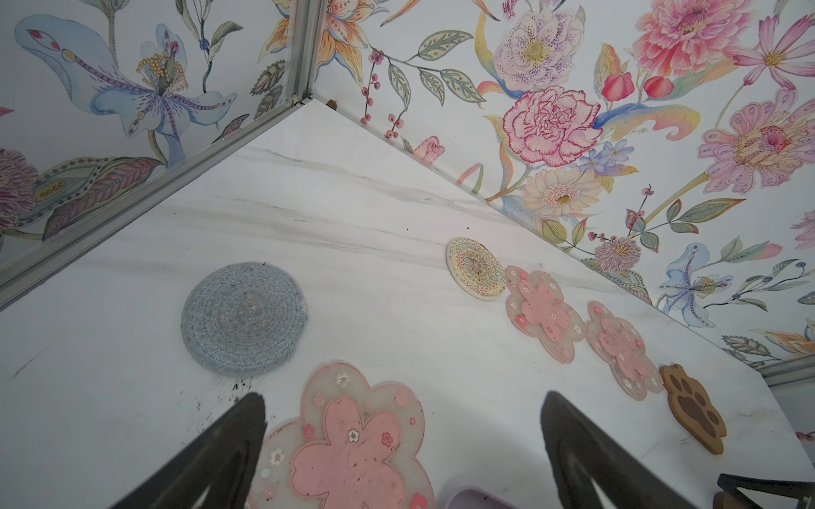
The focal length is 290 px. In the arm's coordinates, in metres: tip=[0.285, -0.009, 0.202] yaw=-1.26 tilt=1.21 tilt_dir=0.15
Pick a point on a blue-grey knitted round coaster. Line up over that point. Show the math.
Blue-grey knitted round coaster: at (244, 315)
Spot straight below the gripper: (306, 471)
Error right in the image ≈ -0.082 m
Error up in the image ≈ 0.111 m
Image right, in the arm's axes = (cos(yaw), sin(yaw)) = (cos(-1.26), sin(-1.26)) = (0.306, -0.952)
Image up, in the arm's axes = (-sin(yaw), cos(yaw)) = (0.952, 0.306)
Move = error right × image right + error up × image up = -0.082 × (0.306, -0.952) + 0.111 × (0.952, 0.306) = (0.081, 0.112) m
Target = tip + move = (0.285, -0.009) + (0.081, 0.112) = (0.366, 0.103) m
Length of the move = √(0.081² + 0.112²) = 0.138 m
Lined up before moving (within 0.02 m)? 0.138 ≥ 0.02, so no
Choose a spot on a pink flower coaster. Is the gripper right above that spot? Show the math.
Pink flower coaster: at (539, 311)
Spot straight below the gripper: (306, 471)
Error right in the image ≈ 0.316 m
Error up in the image ≈ 0.197 m
Image right, in the arm's axes = (cos(yaw), sin(yaw)) = (cos(-1.26), sin(-1.26)) = (0.306, -0.952)
Image up, in the arm's axes = (-sin(yaw), cos(yaw)) = (0.952, 0.306)
Move = error right × image right + error up × image up = 0.316 × (0.306, -0.952) + 0.197 × (0.952, 0.306) = (0.284, -0.241) m
Target = tip + move = (0.285, -0.009) + (0.284, -0.241) = (0.569, -0.250) m
Length of the move = √(0.284² + (-0.241)²) = 0.372 m
Lined up (within 0.02 m)? 0.372 ≥ 0.02, so no
